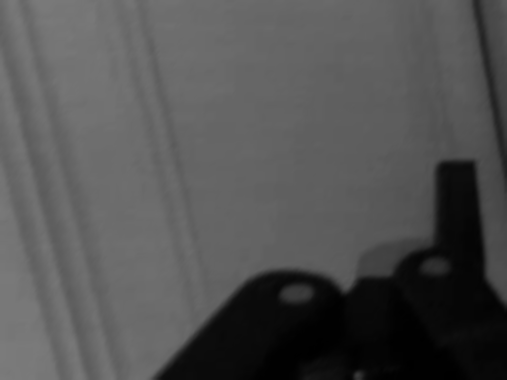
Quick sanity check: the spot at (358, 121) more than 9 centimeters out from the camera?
Yes
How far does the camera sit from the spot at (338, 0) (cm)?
16.1 centimeters
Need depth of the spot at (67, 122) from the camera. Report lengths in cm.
16.9 centimeters
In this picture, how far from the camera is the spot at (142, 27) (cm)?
16.4 centimeters
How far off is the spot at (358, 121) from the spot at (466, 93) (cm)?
2.1 centimeters
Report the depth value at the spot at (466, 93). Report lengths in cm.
16.4 centimeters
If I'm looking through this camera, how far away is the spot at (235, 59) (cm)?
16.4 centimeters
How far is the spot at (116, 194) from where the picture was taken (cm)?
17.1 centimeters
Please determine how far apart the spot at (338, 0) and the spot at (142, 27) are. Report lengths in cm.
3.4 centimeters
